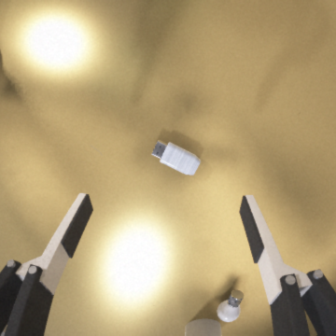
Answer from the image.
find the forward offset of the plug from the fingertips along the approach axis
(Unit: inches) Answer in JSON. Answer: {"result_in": 2.2}
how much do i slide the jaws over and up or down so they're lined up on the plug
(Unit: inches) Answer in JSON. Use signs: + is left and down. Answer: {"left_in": -0.3, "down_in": -0.2}
